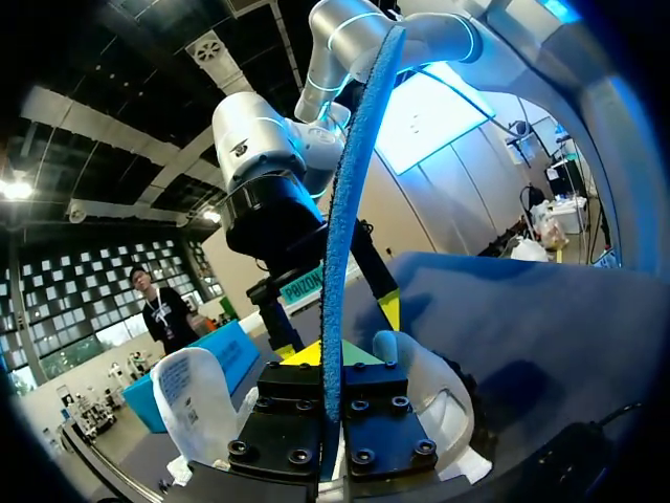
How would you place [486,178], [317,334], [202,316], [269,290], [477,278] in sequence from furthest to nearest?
1. [202,316]
2. [486,178]
3. [317,334]
4. [477,278]
5. [269,290]

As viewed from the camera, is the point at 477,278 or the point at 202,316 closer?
the point at 477,278

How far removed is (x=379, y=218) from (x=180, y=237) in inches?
292.53

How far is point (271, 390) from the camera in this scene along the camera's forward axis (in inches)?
2.72

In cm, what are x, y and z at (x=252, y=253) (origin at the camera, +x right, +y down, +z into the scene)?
(-6.8, -0.3, 17.9)

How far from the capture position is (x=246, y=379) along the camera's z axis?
1.550 feet

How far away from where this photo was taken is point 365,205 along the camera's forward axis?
2.032 metres

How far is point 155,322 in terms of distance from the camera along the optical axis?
4.658ft

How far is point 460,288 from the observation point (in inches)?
13.39

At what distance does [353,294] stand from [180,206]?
7.616 metres

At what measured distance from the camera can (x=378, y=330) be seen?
388 mm

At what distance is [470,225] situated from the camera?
1963 mm

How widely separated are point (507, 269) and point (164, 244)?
27.954 feet

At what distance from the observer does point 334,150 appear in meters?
0.325

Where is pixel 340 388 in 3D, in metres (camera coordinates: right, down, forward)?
(0.003, 0.048, 0.070)

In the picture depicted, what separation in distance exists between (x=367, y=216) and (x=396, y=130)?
84.2cm

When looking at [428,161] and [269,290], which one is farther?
[428,161]

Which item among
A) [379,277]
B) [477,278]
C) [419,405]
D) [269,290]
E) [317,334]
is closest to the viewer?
[419,405]

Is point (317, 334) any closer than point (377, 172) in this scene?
Yes

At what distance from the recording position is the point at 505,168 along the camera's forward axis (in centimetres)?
181.0

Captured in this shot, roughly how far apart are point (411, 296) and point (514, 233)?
7.747 feet

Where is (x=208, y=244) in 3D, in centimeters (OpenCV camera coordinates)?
(-157.5, -15.2, 249.0)

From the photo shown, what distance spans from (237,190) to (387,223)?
1.984 metres
